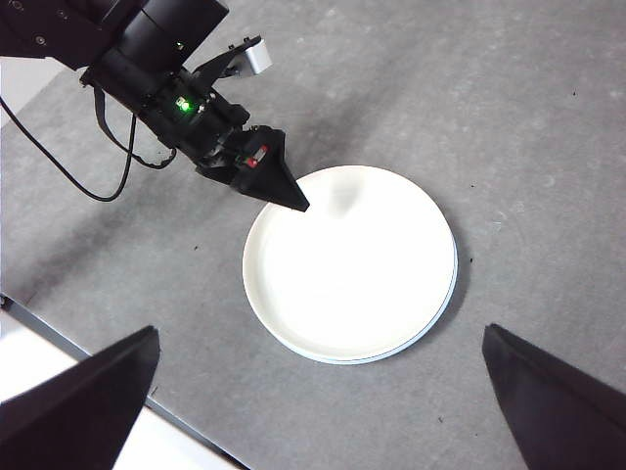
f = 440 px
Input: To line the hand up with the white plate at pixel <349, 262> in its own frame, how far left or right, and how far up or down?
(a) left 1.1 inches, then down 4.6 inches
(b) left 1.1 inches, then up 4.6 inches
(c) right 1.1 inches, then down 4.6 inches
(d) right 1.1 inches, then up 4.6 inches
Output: (c)
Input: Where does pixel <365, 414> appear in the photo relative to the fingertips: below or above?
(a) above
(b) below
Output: (b)
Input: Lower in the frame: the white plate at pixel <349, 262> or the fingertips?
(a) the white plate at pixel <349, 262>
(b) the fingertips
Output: (b)
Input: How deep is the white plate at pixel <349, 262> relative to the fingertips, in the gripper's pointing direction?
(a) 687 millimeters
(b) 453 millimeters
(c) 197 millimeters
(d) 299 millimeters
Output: (d)
